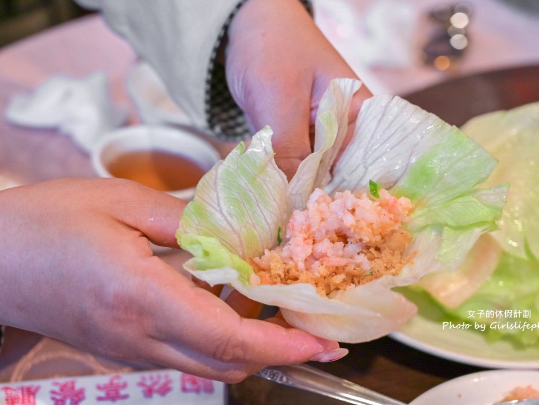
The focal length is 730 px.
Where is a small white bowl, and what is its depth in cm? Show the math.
Location: (153, 143)
Opposite edges: (94, 145), (218, 154)
Size in the image = √((218 − 94)² + (154 − 145)²) = 124 px
Real size ≈ 8.6 cm
Depth = focal length × real size / size in the image = 730 × 8.6 / 124 = 50.6 cm
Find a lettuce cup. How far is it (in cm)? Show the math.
Location: (344, 217)
Opposite edges: (186, 263), (490, 173)
Size in the image = √((490 − 186)² + (263 − 173)²) = 317 px
Real size ≈ 15.1 cm
Depth = focal length × real size / size in the image = 730 × 15.1 / 317 = 34.8 cm
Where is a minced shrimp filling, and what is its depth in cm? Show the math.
Location: (339, 242)
Opposite edges: (254, 270), (407, 220)
Size in the image = √((407 − 254)² + (270 − 220)²) = 161 px
Real size ≈ 7.6 cm
Depth = focal length × real size / size in the image = 730 × 7.6 / 161 = 34.5 cm
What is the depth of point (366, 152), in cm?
37.4
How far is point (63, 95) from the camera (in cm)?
57.9
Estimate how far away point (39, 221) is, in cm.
32.0
